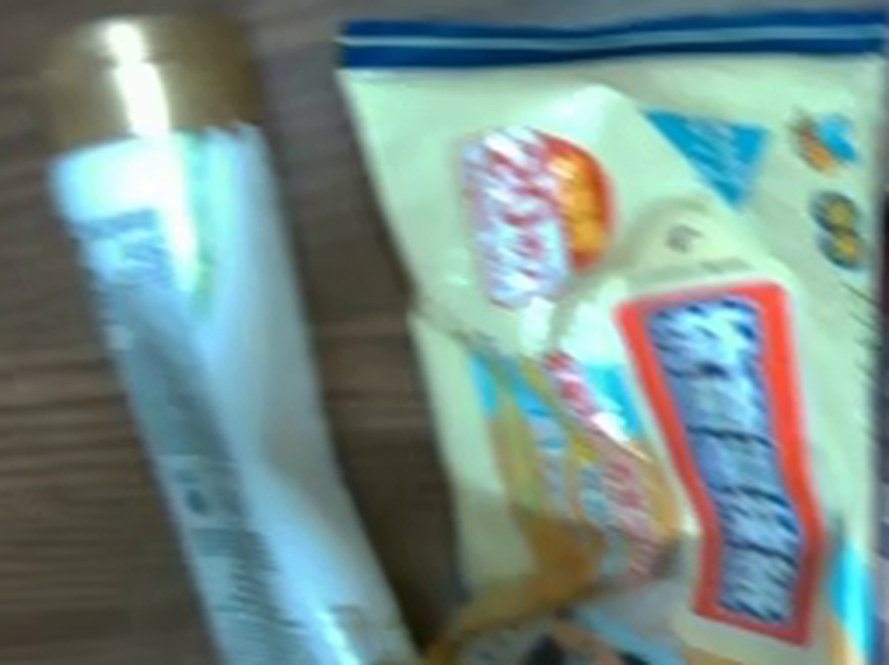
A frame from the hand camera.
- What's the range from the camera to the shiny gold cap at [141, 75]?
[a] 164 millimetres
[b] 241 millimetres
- b
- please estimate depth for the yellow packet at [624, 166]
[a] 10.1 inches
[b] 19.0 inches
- a
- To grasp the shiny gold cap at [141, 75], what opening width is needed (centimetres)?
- 2.4 centimetres
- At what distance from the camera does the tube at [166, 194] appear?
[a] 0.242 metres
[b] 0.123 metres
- a
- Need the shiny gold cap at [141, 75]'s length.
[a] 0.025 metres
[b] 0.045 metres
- b
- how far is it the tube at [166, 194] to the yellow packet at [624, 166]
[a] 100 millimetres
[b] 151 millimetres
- a
